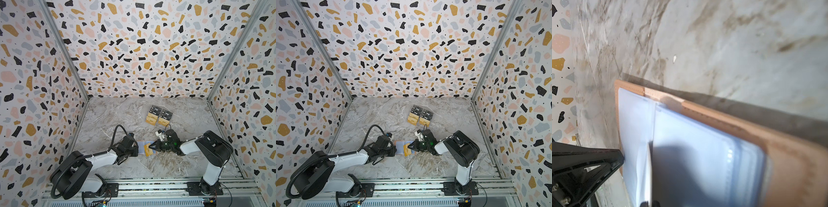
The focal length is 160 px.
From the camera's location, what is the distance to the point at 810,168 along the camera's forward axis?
0.054 meters

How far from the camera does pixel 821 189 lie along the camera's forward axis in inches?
2.11

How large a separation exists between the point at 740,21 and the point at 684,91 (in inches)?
1.56

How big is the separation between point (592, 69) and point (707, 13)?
25.5 centimetres

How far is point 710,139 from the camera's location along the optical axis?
0.076 m

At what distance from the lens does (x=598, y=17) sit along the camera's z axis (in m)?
0.213

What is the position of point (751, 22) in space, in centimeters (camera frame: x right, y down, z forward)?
(2.1, -2.7, 6.9)

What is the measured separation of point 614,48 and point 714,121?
0.500 ft

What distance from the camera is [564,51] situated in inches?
19.13

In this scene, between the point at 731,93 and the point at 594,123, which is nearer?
the point at 731,93

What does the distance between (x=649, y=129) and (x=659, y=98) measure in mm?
24

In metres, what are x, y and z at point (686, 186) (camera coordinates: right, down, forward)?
(-0.002, 0.042, 0.088)

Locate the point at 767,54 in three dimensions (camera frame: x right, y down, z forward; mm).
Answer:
(25, -15, 66)

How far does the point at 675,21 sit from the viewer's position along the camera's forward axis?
0.324ft

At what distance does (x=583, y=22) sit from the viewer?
29.4cm

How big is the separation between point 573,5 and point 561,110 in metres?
0.338

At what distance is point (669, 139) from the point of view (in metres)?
0.098

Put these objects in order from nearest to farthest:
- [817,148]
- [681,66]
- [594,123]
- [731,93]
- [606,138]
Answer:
1. [817,148]
2. [731,93]
3. [681,66]
4. [606,138]
5. [594,123]

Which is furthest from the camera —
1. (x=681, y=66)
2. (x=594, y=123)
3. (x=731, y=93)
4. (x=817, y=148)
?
(x=594, y=123)

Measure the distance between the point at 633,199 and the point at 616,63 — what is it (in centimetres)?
13.6

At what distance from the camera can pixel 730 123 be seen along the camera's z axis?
7.2cm

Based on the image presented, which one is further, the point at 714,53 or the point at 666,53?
the point at 666,53

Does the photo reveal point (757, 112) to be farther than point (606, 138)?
No
